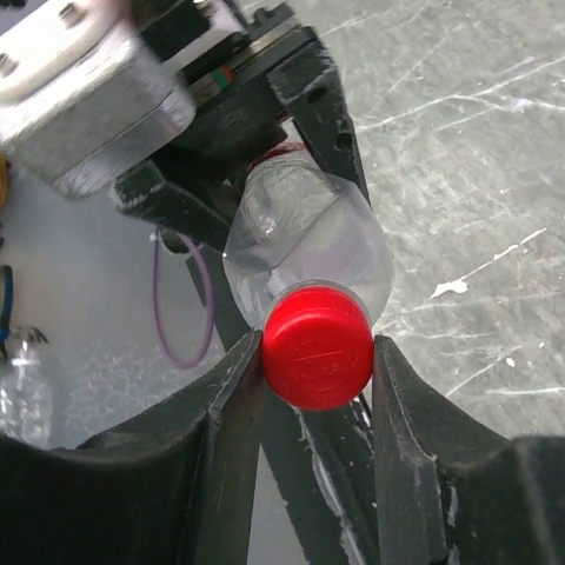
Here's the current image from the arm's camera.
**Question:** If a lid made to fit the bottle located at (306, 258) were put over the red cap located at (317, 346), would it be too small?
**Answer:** no

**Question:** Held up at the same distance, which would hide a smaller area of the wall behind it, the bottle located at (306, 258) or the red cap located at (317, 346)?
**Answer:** the red cap

